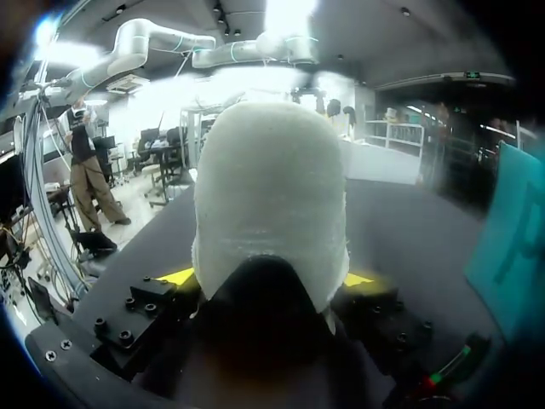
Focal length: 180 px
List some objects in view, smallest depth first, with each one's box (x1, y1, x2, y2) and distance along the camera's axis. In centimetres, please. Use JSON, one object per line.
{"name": "office chair", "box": [165, 127, 192, 186], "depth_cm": 235.1}
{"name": "white metal railing", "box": [359, 120, 424, 158], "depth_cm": 260.1}
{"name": "computer monitor", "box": [141, 129, 159, 143], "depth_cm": 349.4}

